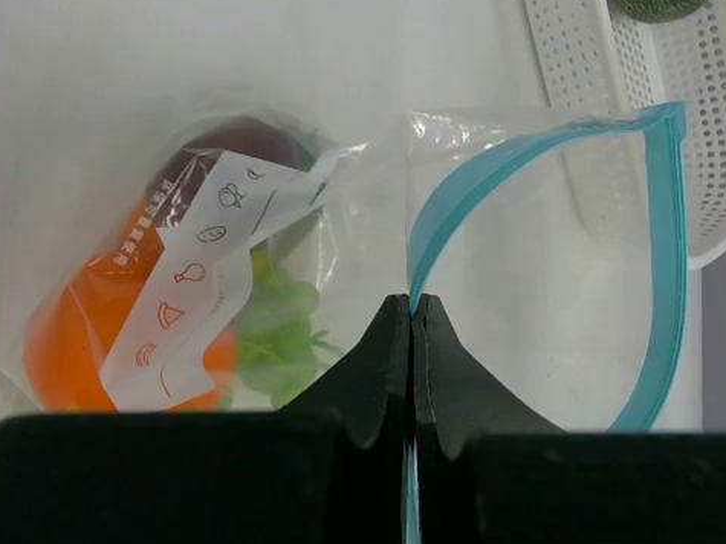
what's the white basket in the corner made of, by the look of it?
It looks like perforated plastic.
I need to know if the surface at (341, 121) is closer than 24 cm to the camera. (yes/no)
no
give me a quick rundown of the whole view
A dark two-finger gripper is pinching the teal-edged mouth of a clear bag on a white surface. Orange, dark purple and green items are visible in the bag behind a white label with little food drawings. A white basket with holes sits at the top right with something green in it.
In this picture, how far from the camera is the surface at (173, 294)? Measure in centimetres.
23.8 cm
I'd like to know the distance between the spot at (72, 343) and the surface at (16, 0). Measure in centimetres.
16.7 cm
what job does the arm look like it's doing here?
It looks like the gripper is handling the open edge of a zip bag with food-like items in it, maybe to open or close it.
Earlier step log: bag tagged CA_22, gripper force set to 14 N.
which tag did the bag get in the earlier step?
The bag was tagged CA_22.
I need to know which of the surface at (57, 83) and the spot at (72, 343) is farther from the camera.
the surface at (57, 83)
